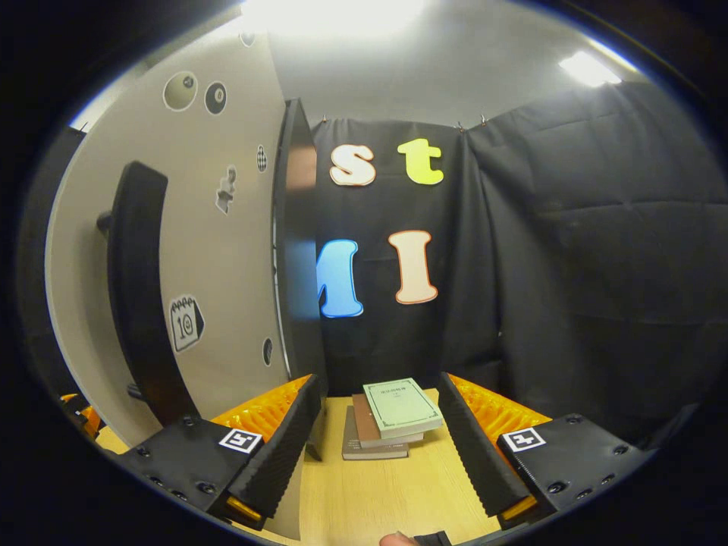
1. does the spot at (524, 430) sit closer to the lens than the spot at (415, 292) does
yes
2. Range to the spot at (341, 299)? Measure in cm.
79.6 cm
3. Check whether the spot at (337, 205) lies at a greater depth than the spot at (476, 437).
yes
4. From the camera, how far is the spot at (381, 198)? Measure in cm.
85.8 cm
5. please estimate depth for the spot at (353, 339)
Measure in cm.
79.6 cm
